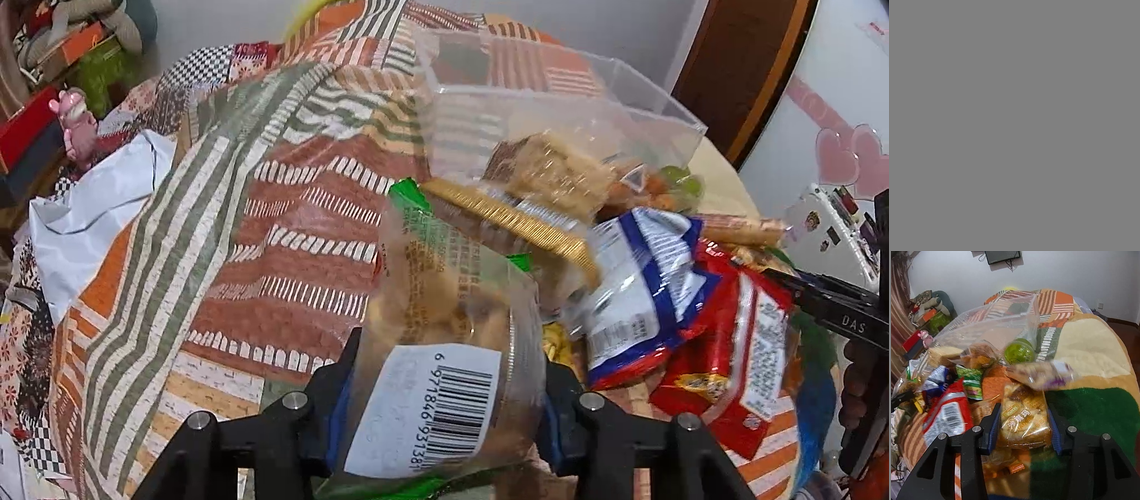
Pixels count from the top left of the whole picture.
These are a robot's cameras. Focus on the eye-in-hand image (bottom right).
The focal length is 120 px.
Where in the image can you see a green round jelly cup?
(1020,352)

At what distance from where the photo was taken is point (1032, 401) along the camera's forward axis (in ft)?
0.371

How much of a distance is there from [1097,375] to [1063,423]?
12.8 centimetres

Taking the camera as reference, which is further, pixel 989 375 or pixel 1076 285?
pixel 1076 285

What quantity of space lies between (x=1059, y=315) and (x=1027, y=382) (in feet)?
1.475

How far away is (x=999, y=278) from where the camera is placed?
113.8 centimetres

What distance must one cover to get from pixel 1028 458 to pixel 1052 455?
26mm

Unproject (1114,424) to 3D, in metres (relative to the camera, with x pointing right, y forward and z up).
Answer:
(0.119, 0.097, -0.059)

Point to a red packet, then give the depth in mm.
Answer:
[948,416], 111 mm

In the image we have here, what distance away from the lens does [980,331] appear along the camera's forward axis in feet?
0.720

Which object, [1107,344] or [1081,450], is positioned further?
[1107,344]

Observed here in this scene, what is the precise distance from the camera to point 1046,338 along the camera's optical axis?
0.232 meters

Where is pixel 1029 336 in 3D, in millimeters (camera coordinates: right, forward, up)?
(24, 207, 72)

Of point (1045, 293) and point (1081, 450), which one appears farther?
point (1045, 293)

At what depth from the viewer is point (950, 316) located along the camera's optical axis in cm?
144.5

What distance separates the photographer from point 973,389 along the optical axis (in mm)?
177

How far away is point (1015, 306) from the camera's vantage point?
302mm

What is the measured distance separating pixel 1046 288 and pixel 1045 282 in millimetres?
85

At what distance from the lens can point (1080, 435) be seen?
2.51 inches
